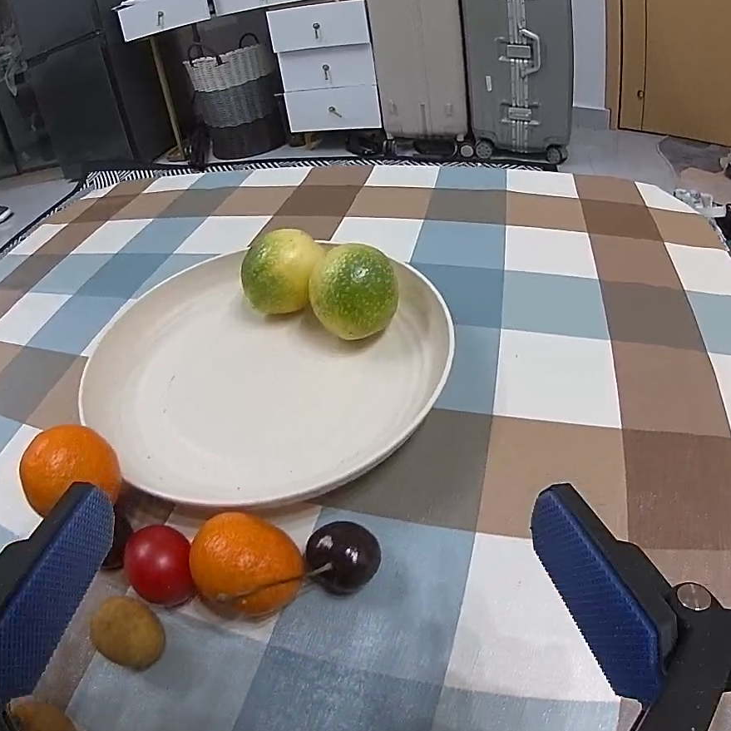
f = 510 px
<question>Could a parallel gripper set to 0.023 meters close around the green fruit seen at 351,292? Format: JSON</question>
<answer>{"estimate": false}</answer>
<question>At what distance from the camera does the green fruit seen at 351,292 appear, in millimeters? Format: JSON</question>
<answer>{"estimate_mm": 302}</answer>
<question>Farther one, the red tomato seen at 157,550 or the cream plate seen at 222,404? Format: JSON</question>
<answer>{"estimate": "cream plate"}</answer>
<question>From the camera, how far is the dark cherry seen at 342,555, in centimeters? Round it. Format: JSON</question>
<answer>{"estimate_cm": 20}</answer>
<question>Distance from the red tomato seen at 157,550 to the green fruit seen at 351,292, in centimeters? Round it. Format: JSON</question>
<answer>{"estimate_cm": 18}</answer>
